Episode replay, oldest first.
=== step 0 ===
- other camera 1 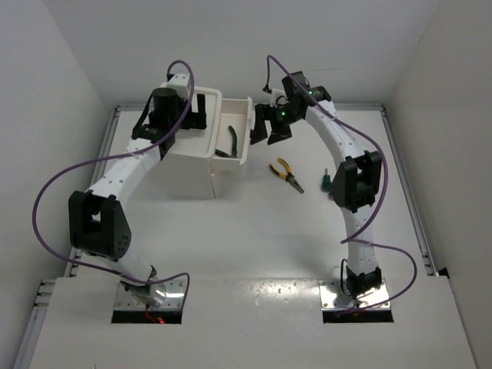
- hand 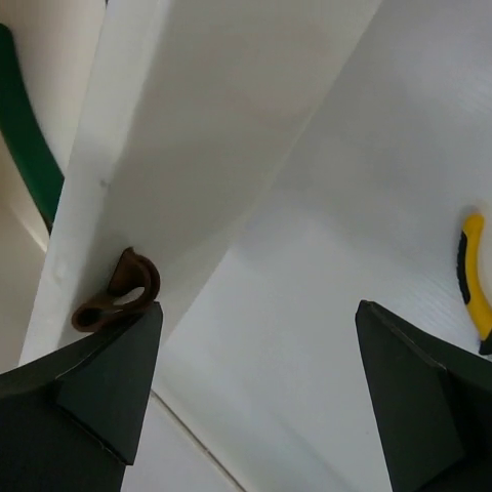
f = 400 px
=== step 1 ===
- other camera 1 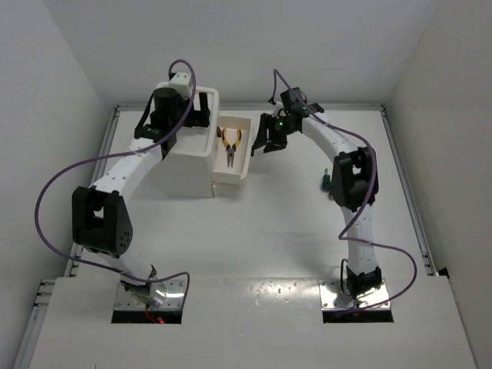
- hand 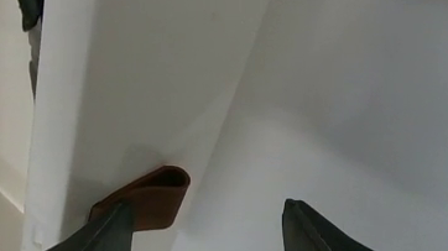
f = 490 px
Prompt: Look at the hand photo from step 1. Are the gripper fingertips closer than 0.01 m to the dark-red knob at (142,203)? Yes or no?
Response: no

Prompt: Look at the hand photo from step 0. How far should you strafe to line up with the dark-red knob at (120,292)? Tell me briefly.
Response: 0.044 m left to line up with the dark-red knob at (120,292).

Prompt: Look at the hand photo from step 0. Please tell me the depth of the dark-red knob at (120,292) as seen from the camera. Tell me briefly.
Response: 0.129 m, roughly.

